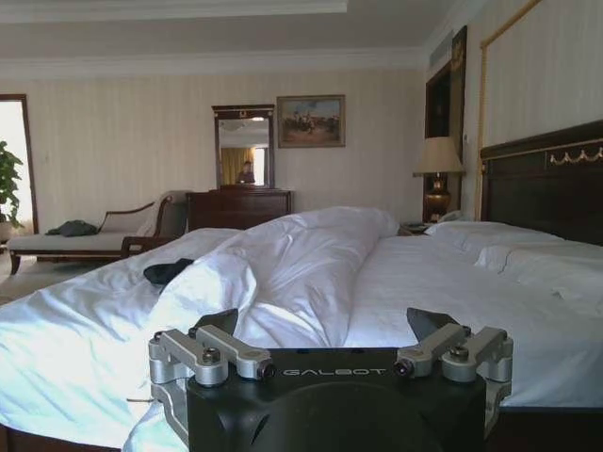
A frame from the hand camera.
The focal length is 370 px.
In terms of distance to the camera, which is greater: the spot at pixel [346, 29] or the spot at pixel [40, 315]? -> The spot at pixel [346, 29]
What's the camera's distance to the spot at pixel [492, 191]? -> 8.4 feet
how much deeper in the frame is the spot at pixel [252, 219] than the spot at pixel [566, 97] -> 7.3 feet
